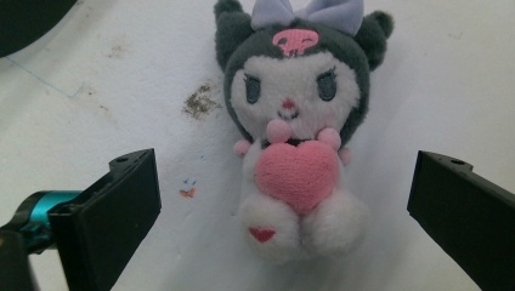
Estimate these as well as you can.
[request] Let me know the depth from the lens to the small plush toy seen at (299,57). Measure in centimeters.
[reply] 10.0 cm
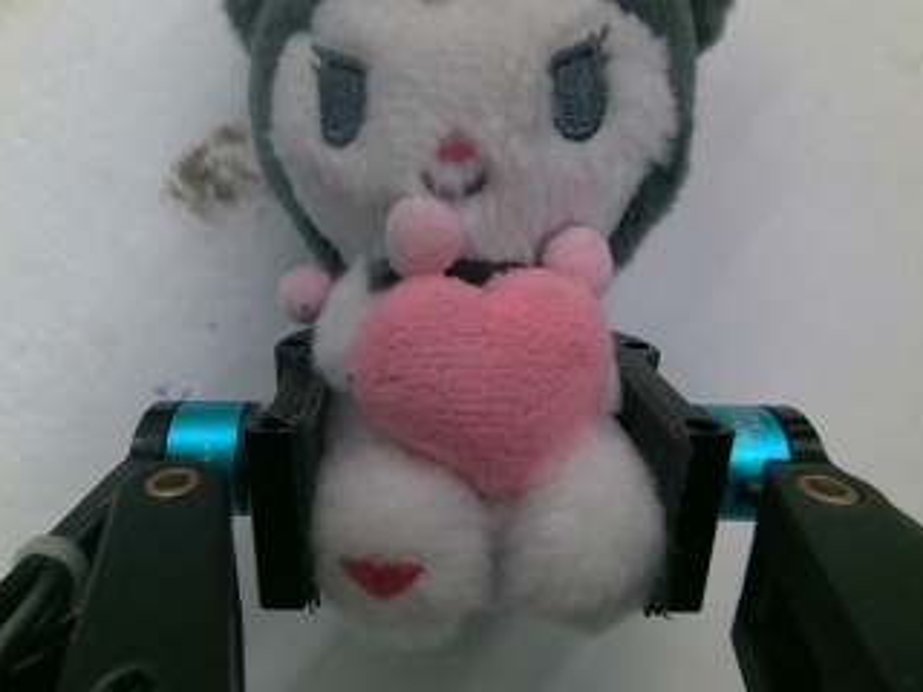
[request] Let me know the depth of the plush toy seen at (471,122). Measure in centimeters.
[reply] 7.9 cm
